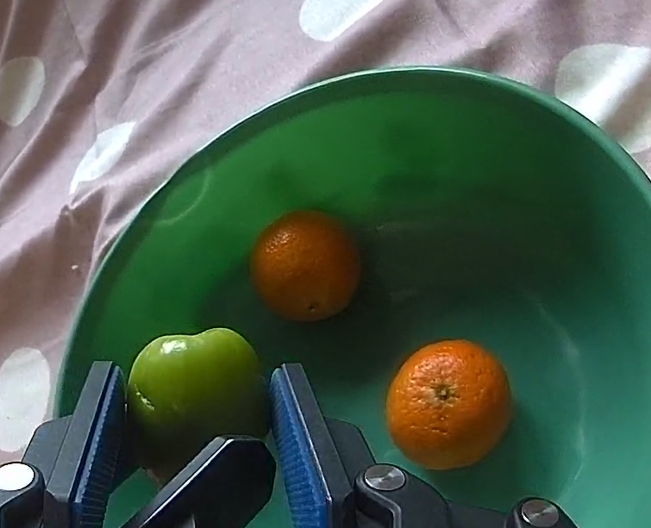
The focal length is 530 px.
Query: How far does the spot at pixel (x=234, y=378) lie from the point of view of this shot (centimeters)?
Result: 11.2
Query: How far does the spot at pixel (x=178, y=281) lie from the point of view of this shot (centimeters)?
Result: 21.9
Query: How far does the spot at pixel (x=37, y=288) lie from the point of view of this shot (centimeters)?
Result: 30.9
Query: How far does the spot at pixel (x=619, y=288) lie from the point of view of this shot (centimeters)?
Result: 15.4
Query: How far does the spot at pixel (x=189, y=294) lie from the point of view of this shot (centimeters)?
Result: 22.5
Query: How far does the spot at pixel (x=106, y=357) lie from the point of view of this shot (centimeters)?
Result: 19.2
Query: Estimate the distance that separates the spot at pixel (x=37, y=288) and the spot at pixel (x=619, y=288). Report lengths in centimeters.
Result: 32.2
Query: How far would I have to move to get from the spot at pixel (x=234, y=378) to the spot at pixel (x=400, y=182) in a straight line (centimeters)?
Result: 13.4
